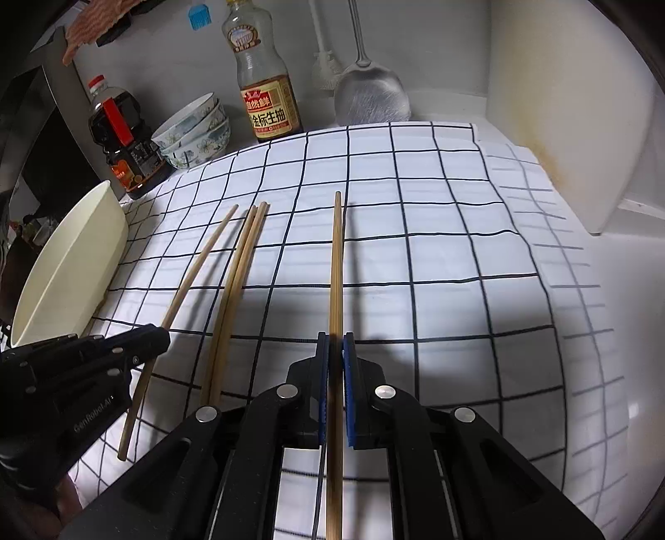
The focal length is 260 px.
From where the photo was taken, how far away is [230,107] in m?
0.326

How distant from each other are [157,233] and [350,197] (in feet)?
0.763

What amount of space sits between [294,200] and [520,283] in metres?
0.201

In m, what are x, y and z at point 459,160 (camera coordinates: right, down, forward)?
(0.127, -0.124, 0.215)

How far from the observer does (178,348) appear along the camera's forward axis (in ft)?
0.530

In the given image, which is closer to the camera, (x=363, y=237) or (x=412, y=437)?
(x=412, y=437)

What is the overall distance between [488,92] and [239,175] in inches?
15.29

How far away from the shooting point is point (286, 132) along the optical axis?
28.7cm

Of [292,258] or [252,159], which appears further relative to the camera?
[252,159]

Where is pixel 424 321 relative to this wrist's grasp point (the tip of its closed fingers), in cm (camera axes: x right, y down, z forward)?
(5.2, -1.4, 1.4)

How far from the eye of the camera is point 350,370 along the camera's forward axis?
0.090 meters

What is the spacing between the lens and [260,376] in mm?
142

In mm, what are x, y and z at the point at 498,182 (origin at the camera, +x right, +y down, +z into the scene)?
(161, -99, 198)

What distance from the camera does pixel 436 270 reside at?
15.9 centimetres

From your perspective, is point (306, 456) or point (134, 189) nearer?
point (306, 456)

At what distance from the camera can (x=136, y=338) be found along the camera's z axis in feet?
0.385

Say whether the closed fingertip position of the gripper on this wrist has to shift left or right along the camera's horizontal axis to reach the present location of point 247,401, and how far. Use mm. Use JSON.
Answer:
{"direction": "left", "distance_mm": 52}

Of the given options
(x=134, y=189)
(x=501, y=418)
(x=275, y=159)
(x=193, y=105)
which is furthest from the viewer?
(x=134, y=189)

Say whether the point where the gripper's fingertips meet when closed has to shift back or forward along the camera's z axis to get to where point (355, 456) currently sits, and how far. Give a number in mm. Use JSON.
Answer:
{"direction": "back", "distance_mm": 21}

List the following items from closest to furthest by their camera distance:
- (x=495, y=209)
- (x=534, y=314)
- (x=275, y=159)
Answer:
(x=534, y=314), (x=495, y=209), (x=275, y=159)

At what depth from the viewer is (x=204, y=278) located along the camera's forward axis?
194mm

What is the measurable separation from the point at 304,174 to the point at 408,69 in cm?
25.0

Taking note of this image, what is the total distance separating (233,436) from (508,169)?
0.299 m

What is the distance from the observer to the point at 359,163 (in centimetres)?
23.8

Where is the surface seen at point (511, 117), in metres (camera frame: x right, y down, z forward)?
(0.240, -0.225, 0.227)

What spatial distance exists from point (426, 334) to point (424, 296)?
25 mm

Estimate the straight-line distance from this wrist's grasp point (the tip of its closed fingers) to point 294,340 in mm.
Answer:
34
